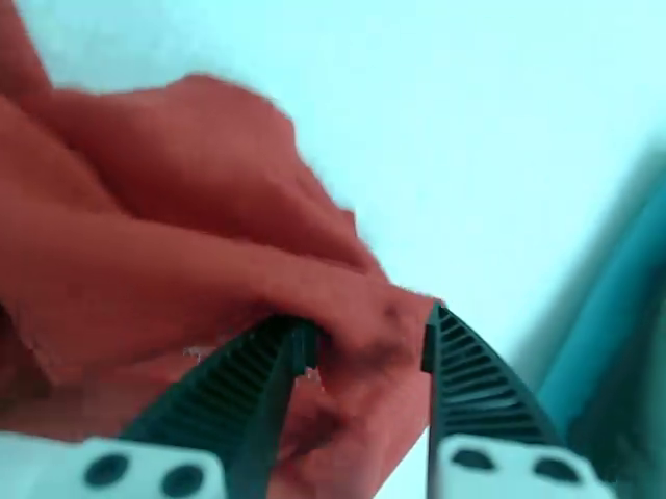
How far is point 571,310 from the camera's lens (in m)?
0.19

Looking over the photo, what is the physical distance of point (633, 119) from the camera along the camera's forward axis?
194mm

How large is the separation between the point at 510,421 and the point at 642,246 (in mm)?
129

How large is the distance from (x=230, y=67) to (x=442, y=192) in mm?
90

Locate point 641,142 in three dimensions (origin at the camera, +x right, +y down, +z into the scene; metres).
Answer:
(0.124, -0.044, 0.195)

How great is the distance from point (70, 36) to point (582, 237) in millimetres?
202

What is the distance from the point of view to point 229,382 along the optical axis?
9.6 centimetres

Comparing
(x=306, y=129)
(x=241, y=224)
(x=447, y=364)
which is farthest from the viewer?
(x=306, y=129)

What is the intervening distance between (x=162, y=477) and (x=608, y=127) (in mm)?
201

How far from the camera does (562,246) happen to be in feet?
0.62

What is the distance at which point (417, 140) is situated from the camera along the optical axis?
17.9 centimetres

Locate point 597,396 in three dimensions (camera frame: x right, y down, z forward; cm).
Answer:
(8.6, 5.0, 16.0)

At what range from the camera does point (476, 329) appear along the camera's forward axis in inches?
7.19

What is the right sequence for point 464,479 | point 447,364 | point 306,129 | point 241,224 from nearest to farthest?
point 464,479
point 447,364
point 241,224
point 306,129

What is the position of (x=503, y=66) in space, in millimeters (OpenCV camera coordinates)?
(63, -72, 185)

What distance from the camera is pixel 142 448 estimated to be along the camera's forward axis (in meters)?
0.07

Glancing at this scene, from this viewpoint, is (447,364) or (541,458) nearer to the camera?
(541,458)

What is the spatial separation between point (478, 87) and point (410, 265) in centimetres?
7.4

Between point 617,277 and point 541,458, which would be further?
point 617,277

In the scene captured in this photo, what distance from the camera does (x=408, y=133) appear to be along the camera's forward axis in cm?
17.8

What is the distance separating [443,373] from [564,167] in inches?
4.98

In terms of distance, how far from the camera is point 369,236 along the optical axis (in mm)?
175
